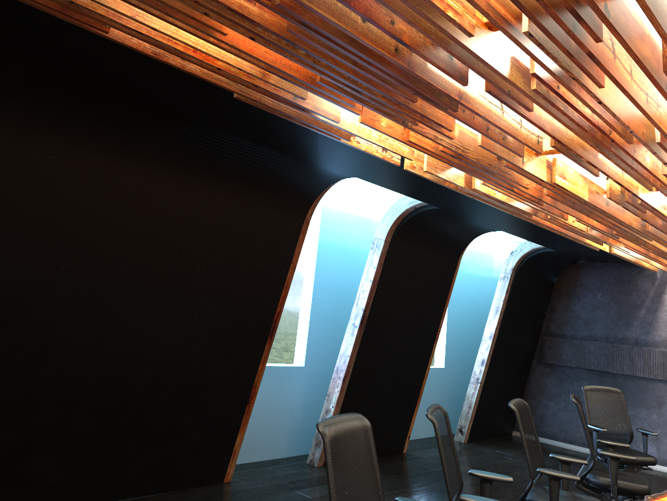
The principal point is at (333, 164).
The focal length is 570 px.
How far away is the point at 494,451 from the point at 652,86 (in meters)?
7.34

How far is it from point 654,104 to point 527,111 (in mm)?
654

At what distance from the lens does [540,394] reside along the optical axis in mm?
9934

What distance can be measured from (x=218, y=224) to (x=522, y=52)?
3.22 meters

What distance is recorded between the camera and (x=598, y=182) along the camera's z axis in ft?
17.4

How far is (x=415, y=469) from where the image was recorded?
23.0ft

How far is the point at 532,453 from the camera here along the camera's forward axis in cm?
450

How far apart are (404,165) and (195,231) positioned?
1918 mm

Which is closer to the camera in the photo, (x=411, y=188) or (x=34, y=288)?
(x=34, y=288)

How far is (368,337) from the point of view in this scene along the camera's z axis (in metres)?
6.88

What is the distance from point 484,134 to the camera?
3512 mm

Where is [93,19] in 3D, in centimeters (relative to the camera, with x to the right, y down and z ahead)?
(-108, -65, 256)

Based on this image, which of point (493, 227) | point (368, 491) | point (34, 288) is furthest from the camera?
point (493, 227)

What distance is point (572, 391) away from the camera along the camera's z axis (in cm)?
960

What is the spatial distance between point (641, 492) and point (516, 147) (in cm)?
354

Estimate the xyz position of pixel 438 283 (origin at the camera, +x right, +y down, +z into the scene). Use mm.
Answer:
(1419, 1599, 7705)

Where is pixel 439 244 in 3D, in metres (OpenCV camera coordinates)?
(1.40, 1.06, 7.52)

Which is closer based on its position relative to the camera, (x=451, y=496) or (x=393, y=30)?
(x=393, y=30)

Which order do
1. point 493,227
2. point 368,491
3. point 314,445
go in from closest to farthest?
point 368,491
point 314,445
point 493,227

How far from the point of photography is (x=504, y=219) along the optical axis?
6782 mm

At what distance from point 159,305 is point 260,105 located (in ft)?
7.66

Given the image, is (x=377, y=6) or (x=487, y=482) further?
(x=487, y=482)

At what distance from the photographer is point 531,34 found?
228 centimetres
